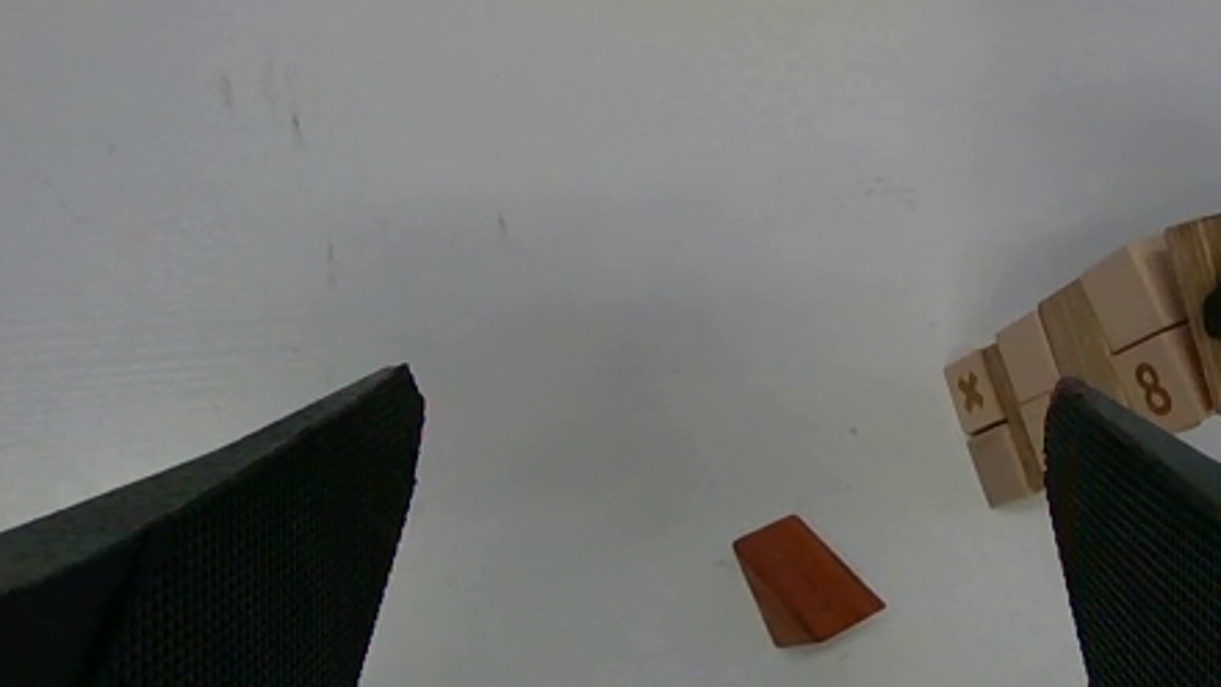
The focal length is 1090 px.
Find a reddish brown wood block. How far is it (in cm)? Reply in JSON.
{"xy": [812, 599], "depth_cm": 38.3}
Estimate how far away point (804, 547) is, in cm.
40.7
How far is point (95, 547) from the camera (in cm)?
8.5
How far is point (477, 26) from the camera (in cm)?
45.5
